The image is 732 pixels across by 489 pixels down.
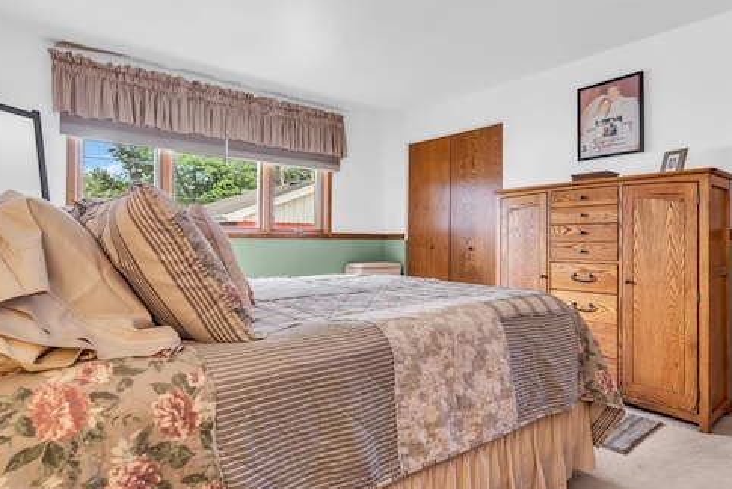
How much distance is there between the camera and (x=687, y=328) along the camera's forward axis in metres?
2.38

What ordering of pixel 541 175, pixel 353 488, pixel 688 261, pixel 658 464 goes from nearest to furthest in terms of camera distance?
pixel 353 488
pixel 658 464
pixel 688 261
pixel 541 175

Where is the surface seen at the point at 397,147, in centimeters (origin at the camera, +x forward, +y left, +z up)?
(505, -37, 112)

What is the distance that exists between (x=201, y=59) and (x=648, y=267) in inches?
136

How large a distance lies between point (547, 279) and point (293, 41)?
8.03 feet

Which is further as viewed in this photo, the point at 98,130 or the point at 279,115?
the point at 279,115

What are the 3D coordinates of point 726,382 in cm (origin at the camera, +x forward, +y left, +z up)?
(258, -216, -83)

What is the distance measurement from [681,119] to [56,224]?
346 cm

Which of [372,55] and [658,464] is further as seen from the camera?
[372,55]

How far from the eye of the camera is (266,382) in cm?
97

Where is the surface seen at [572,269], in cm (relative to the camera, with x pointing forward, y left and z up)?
(289, -138, -17)

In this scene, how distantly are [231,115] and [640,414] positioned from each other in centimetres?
377

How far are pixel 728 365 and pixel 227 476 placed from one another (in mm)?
3000

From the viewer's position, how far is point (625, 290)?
8.64ft

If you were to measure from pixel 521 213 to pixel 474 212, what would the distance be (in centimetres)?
108

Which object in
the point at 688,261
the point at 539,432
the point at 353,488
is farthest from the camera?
the point at 688,261

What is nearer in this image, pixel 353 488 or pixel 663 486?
pixel 353 488

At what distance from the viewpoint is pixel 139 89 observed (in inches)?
136

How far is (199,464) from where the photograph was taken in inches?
34.6

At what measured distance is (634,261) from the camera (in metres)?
2.60

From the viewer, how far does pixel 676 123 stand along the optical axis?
2.91 m

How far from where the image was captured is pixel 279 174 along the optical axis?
4386 millimetres

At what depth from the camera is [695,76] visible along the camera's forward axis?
2825mm
